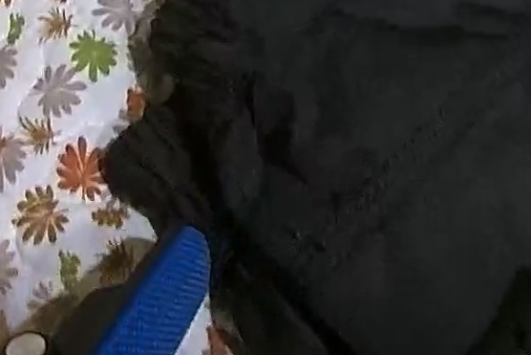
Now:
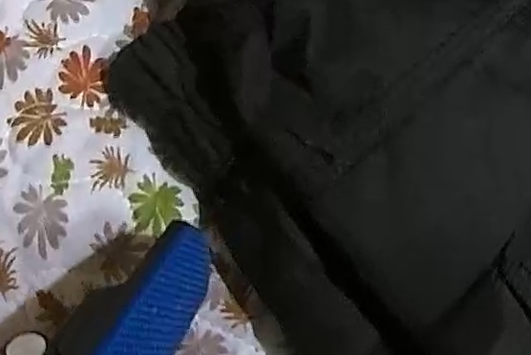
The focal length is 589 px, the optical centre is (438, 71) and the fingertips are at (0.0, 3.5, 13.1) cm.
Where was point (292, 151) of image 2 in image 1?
[285, 244]
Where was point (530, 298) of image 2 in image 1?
out of view
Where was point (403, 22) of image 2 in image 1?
[405, 80]
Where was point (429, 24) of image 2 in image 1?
[434, 78]
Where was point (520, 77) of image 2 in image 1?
out of view
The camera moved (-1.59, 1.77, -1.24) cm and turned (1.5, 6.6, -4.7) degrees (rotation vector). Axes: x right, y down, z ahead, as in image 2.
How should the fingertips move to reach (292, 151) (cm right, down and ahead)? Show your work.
Match in image 1: (285, 244)
Lens distortion: significant, but it mostly cancels in the depth
Without the rotation = (285, 244) rotated by (-1.5, -6.6, 4.7) degrees = (193, 251)
Shift in y = 251 - 151 = 100 px
Pixels from centre = 251 - 71 = 180 px
Depth = (focal length * move down - pixels from centre * move ahead) / shift = (589 * 1.77 - 180 * (-1.24)) / 100 = (1042.53 - (-223.2)) / 100 = 1265.73 / 100 = 12.7 cm
Right of the camera = (x - centre x) * depth / focal length = (292 - 438) * 12.7 / 589 = -3.1 cm
Down from the camera = (y - centre y) * depth / focal length = (151 - 71) * 12.7 / 589 = 1.7 cm
From the fingertips = (right, down, depth) - fingertips = (-3.1, 1.7, 12.7) - (0.0, 3.5, 13.1) = (-3.1, -1.8, -0.4) cm
Between the fingers? maybe
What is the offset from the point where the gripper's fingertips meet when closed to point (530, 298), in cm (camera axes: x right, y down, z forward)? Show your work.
Match in image 1: out of view, so can't triangulate
Depth ≈ 14.3 cm
Right of the camera ≈ 2.4 cm
Down from the camera ≈ 5.8 cm
From the fingertips = (right, down, depth) - fingertips = (2.4, 5.8, 14.3) - (0.0, 3.5, 13.1) = (2.4, 2.3, 1.2) cm
Between the fingers? no
